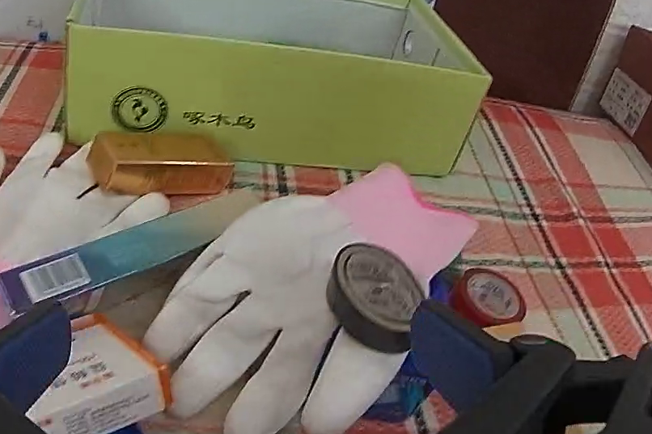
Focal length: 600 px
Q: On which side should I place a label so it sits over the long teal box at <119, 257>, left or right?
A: Left
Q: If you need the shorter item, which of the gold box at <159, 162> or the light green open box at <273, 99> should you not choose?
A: The light green open box
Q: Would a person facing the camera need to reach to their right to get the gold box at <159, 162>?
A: Yes
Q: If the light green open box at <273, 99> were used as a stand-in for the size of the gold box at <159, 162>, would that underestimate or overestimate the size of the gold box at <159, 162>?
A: Overestimate
